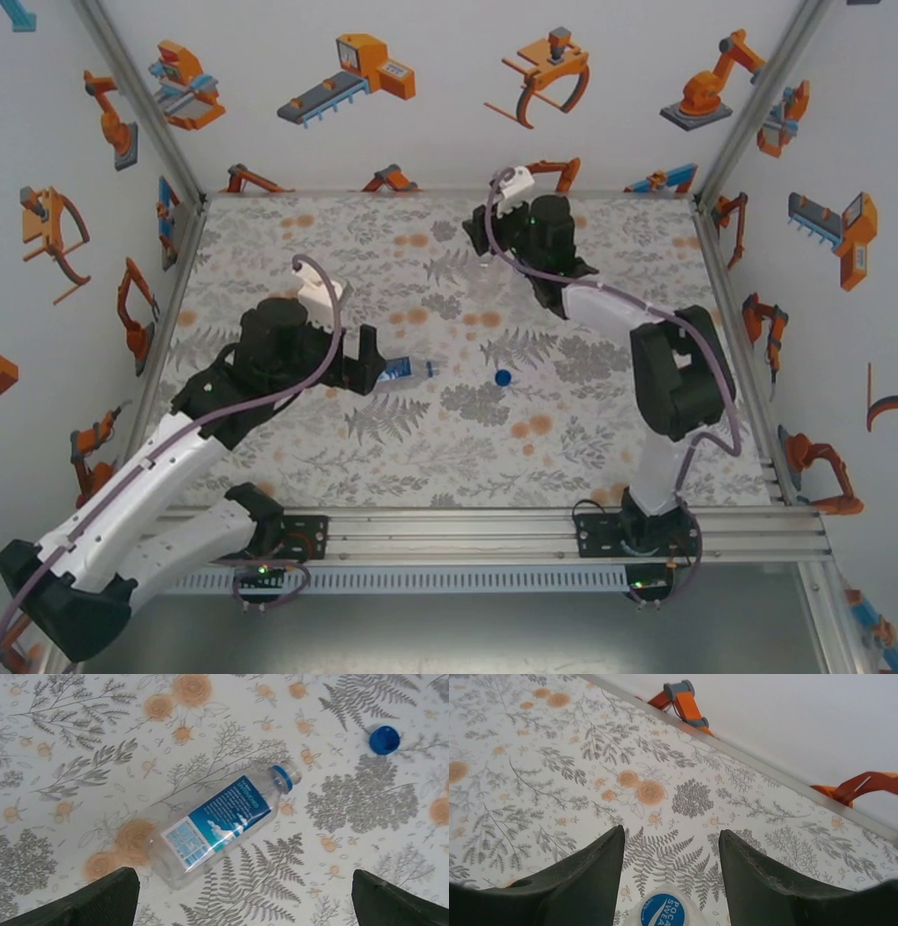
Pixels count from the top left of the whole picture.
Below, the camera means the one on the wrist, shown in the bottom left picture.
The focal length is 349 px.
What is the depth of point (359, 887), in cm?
13.6
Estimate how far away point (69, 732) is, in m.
0.345
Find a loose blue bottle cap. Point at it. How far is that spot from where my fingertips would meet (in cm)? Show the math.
Where the fingertips would meet: pixel (243, 875), depth ≈ 14.9 cm
Loose blue bottle cap: pixel (385, 739), depth ≈ 38.5 cm
Ahead = object depth − fingertip depth = 38.5 − 14.9 = 23.6 cm
Right of the fingertips ≈ 16.0 cm
Down from the fingertips ≈ -12.2 cm
Total distance = √(ahead² + right² + down²) = √(23.6² + 16.0² + (-12.2)²) = 31.0 cm
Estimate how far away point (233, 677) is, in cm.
37.9
